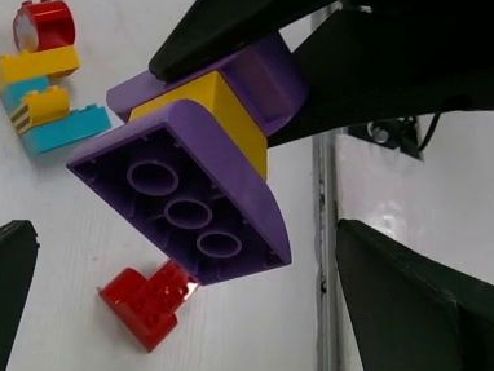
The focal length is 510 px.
Operator: If I put my fingers on the left side of the purple plastic brick located at column 170, row 171, from the camera's view, are they between the purple plastic brick located at column 170, row 171 and the yellow plastic brick located at column 56, row 63?
Robot: Yes.
Operator: To make the yellow plastic brick located at column 56, row 63 as far from the camera as the purple plastic brick located at column 170, row 171, which way would the yellow plastic brick located at column 56, row 63 need to move, toward the camera or away from the camera?
Robot: Toward the camera.
Operator: If the purple plastic brick located at column 170, row 171 were pushed to the right in the image, would it end up nearer the photo's centre?
Robot: Yes.
Operator: Suppose the yellow plastic brick located at column 56, row 63 and the purple plastic brick located at column 170, row 171 were shifted, keeping their distances from the camera, so it looked straight through both. Which would be in front, the yellow plastic brick located at column 56, row 63 or the purple plastic brick located at column 170, row 171?
Robot: The purple plastic brick.
Operator: If a pan meant to centre the yellow plastic brick located at column 56, row 63 went the wrong way, which edge of the view would the yellow plastic brick located at column 56, row 63 drift toward, left or right?
Robot: Left.
